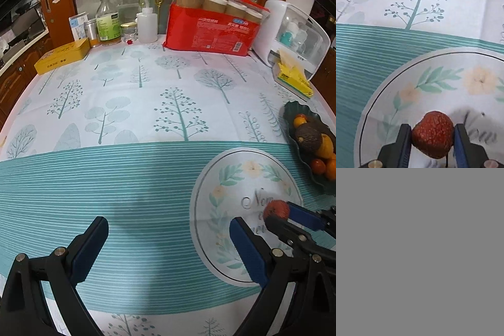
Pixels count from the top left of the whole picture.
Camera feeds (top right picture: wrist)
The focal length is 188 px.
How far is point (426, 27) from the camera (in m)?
0.215
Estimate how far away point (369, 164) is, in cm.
7.7
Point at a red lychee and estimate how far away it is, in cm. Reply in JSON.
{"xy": [433, 135], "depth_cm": 11.3}
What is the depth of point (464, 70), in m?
0.183
